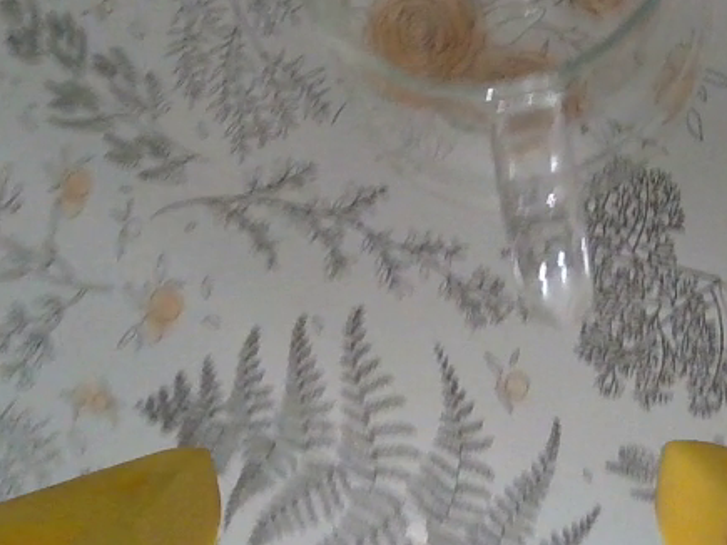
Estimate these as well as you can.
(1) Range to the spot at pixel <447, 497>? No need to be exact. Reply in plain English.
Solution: Close to 209 mm.
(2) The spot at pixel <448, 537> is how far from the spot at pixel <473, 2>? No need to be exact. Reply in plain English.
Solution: About 171 mm apart.
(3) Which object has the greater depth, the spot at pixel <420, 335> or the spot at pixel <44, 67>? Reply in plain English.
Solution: It's the spot at pixel <44, 67>.
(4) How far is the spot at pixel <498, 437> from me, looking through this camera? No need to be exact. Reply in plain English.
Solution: I'd say 204 mm.
